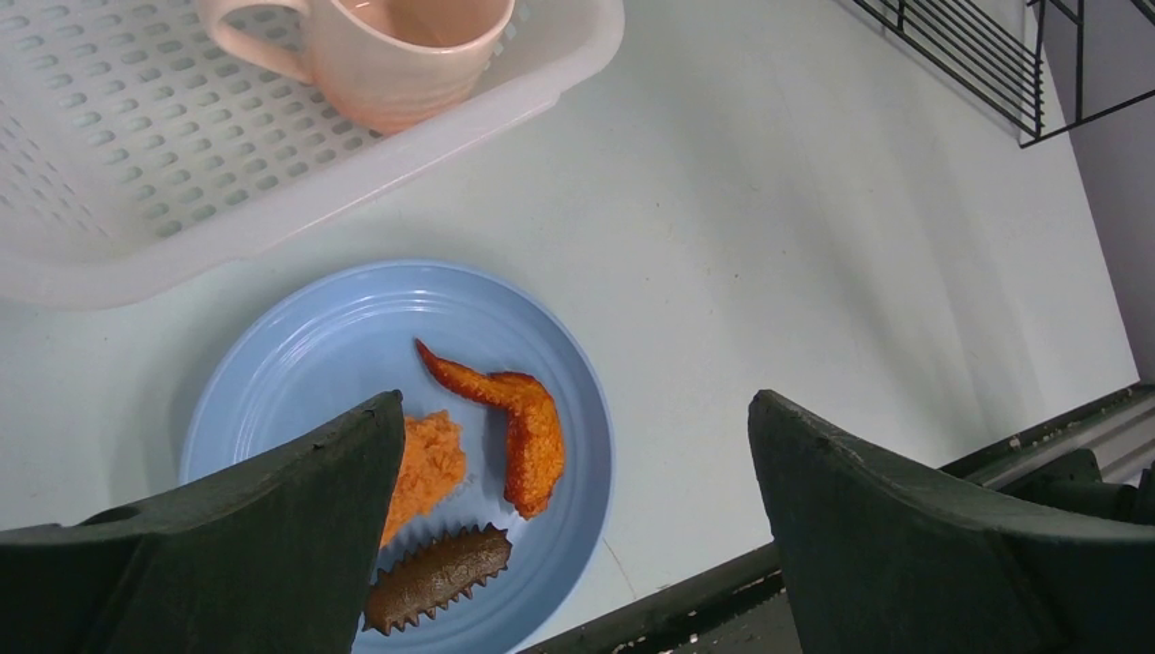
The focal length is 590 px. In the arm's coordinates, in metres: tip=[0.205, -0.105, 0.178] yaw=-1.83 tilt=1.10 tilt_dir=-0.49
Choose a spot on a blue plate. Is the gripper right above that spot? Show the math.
Blue plate: pixel (323, 353)
Spot straight below the gripper: (450, 419)
Error right in the image ≈ -0.058 m
Error up in the image ≈ 0.031 m
Image right, in the arm's axes = (cos(yaw), sin(yaw)) = (cos(-1.83), sin(-1.83)) = (-0.256, -0.967)
Image up, in the arm's axes = (-sin(yaw), cos(yaw)) = (0.967, -0.256)
Move = error right · image right + error up · image up = -0.058 · (-0.256, -0.967) + 0.031 · (0.967, -0.256) = (0.045, 0.048) m
Goal = tip + move = (0.205, -0.105) + (0.045, 0.048) = (0.250, -0.057) m
Distance to move = √(0.045² + 0.048²) = 0.066 m
Lined up (within 0.02 m)? 0.066 ≥ 0.02, so no
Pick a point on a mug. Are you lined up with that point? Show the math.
Mug: pixel (395, 57)
Spot straight below the gripper: (450, 419)
Error right in the image ≈ -0.041 m
Error up in the image ≈ 0.143 m
Image right, in the arm's axes = (cos(yaw), sin(yaw)) = (cos(-1.83), sin(-1.83)) = (-0.256, -0.967)
Image up, in the arm's axes = (-sin(yaw), cos(yaw)) = (0.967, -0.256)
Move = error right · image right + error up · image up = -0.041 · (-0.256, -0.967) + 0.143 · (0.967, -0.256) = (0.149, 0.003) m
Goal = tip + move = (0.205, -0.105) + (0.149, 0.003) = (0.354, -0.102) m
Distance to move = √(0.149² + 0.003²) = 0.149 m
Lined up (within 0.02 m)? 0.149 ≥ 0.02, so no
